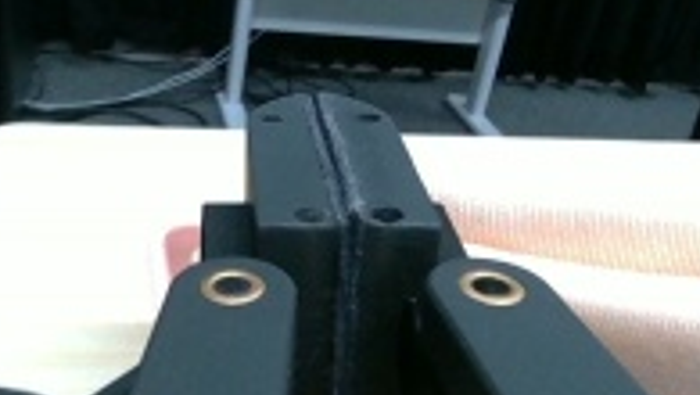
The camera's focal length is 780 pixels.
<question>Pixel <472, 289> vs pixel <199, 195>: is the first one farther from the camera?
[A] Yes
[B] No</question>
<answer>[B]</answer>
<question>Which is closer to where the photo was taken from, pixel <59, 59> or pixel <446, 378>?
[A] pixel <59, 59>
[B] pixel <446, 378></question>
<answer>[B]</answer>
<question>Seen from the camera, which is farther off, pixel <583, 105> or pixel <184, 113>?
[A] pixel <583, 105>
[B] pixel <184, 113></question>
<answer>[A]</answer>
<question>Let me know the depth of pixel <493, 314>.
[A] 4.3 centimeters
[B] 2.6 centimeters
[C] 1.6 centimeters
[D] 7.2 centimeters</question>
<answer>[D]</answer>
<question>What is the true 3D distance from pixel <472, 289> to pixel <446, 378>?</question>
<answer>0.9 centimeters.</answer>
